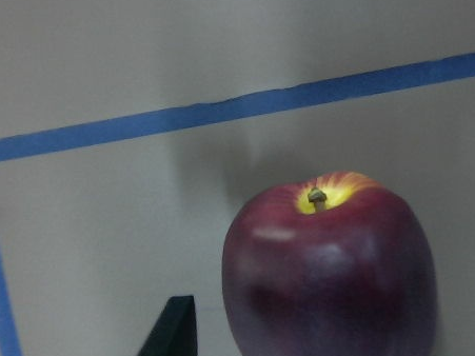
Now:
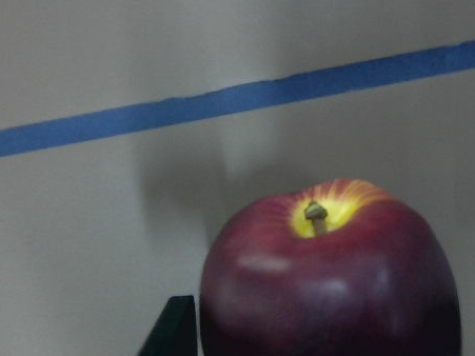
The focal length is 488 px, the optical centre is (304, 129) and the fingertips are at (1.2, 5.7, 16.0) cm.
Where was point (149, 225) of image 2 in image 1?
[179, 211]
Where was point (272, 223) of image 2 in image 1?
[281, 204]
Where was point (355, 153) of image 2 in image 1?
[353, 150]
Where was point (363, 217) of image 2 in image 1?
[355, 199]
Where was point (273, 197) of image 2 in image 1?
[282, 185]
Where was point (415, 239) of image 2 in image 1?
[397, 215]
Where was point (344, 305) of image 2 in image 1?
[338, 262]
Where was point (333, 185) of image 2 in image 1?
[332, 176]
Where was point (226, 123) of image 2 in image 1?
[244, 125]
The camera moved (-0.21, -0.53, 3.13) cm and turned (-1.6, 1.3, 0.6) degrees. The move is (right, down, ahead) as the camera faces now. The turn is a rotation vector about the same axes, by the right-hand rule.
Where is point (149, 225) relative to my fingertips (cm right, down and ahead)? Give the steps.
Same point in image 1: (179, 211)
Lens distortion: small
With the camera's turn undone = (179, 211) rotated by (1.6, -1.3, -0.6) degrees = (168, 199)
Disparity in y = 199 - 225 = -26 px
Pixels from centre = 199 - 129 = 70 px
Depth = (focal length × move down - pixels from centre × move ahead) / disparity = (488 × (-0.53) - 70 × 3.13) / (-26) = (-258.64 - 219.1) / (-26) = -477.74 / (-26) = 18.4 cm
Right of the camera = (x - centre x) × depth / focal length = (149 - 304) × 18.4 / 488 = -5.8 cm
Down from the camera = (y - centre y) × depth / focal length = (225 - 129) × 18.4 / 488 = 3.6 cm
Offset = (right, down, depth) - fingertips = (-5.8, 3.6, 18.4) - (1.2, 5.7, 16.0) = (-7.0, -2.1, 2.4) cm
Between the fingers? no
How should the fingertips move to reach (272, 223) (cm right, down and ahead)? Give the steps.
Same point in image 1: (281, 204)
Lens distortion: small
With the camera's turn undone = (281, 204) rotated by (1.6, -1.3, -0.6) degrees = (271, 190)
Disparity in y = 190 - 223 = -33 px
Pixels from centre = 190 - 129 = 61 px
Depth = (focal length × move down - pixels from centre × move ahead) / disparity = (488 × (-0.53) - 61 × 3.13) / (-33) = (-258.64 - 190.93) / (-33) = -449.57 / (-33) = 13.6 cm
Right of the camera = (x - centre x) × depth / focal length = (272 - 304) × 13.6 / 488 = -0.9 cm
Down from the camera = (y - centre y) × depth / focal length = (223 - 129) × 13.6 / 488 = 2.6 cm
Offset = (right, down, depth) - fingertips = (-0.9, 2.6, 13.6) - (1.2, 5.7, 16.0) = (-2.1, -3.1, -2.4) cm
Between the fingers? no
